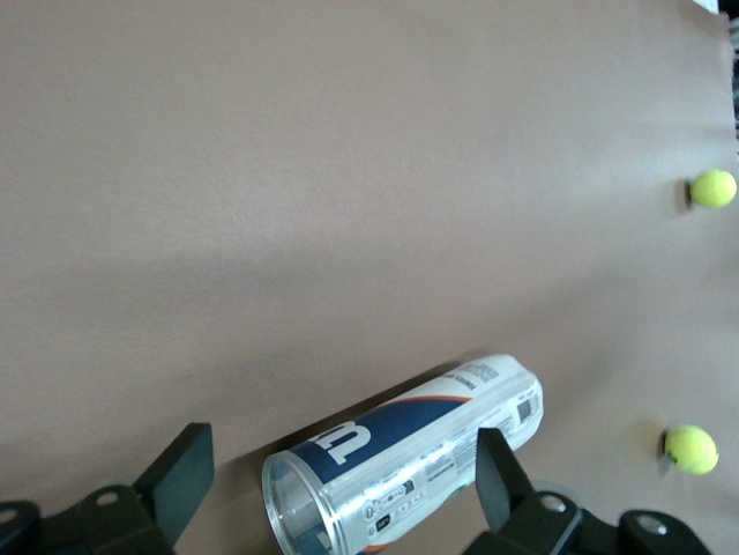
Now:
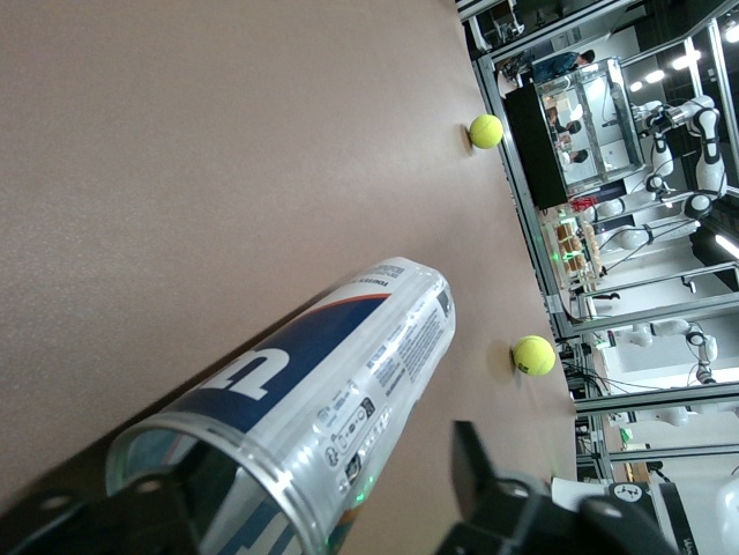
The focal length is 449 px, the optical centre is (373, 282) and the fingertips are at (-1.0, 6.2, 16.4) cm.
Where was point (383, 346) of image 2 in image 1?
[441, 444]
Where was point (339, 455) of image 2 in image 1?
[375, 513]
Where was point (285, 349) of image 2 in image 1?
[371, 430]
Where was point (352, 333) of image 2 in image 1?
[422, 429]
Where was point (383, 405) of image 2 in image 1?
[422, 487]
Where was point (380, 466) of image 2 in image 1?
[410, 525]
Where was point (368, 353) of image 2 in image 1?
[426, 448]
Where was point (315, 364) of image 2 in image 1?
[383, 449]
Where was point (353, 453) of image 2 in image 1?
[386, 514]
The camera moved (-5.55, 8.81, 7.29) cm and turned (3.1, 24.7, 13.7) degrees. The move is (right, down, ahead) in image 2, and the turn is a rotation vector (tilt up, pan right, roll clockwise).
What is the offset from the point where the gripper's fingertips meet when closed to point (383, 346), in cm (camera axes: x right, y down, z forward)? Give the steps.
In image 1: (441, 444)
Lens distortion: small
With the camera's turn undone = (441, 444) rotated by (-3.1, -24.7, -13.7) degrees = (287, 476)
Shift in y = 476 - 346 = 130 px
Pixels from centre = 476 - 282 = 194 px
Depth = (focal length * move down - pixels from centre * move ahead) / shift = (449 * 8.81 - 194 * 7.29) / 130 = (3955.69 - 1414.26) / 130 = 2541.43 / 130 = 19.5 cm
Right of the camera = (x - centre x) * depth / focal length = (383 - 373) * 19.5 / 449 = 0.4 cm
Down from the camera = (y - centre y) * depth / focal length = (346 - 282) * 19.5 / 449 = 2.8 cm
Offset = (right, down, depth) - fingertips = (0.4, 2.8, 19.5) - (-1.0, 6.2, 16.4) = (1.4, -3.4, 3.1) cm
Would closing now pinch that exact spot? no
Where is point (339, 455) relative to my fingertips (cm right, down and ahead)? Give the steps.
In image 1: (375, 513)
Lens distortion: small
With the camera's turn undone = (375, 513) rotated by (-3.1, -24.7, -13.7) degrees = (235, 579)
Shift in y = 579 - 455 = 124 px
Pixels from centre = 579 - 282 = 297 px
Depth = (focal length * move down - pixels from centre * move ahead) / shift = (449 * 8.81 - 297 * 7.29) / 124 = (3955.69 - 2165.13) / 124 = 1790.56 / 124 = 14.4 cm
Right of the camera = (x - centre x) * depth / focal length = (339 - 373) * 14.4 / 449 = -1.1 cm
Down from the camera = (y - centre y) * depth / focal length = (455 - 282) * 14.4 / 449 = 5.5 cm
Offset = (right, down, depth) - fingertips = (-1.1, 5.5, 14.4) - (-1.0, 6.2, 16.4) = (-0.1, -0.7, -2.0) cm
Would closing now pinch that exact spot? yes
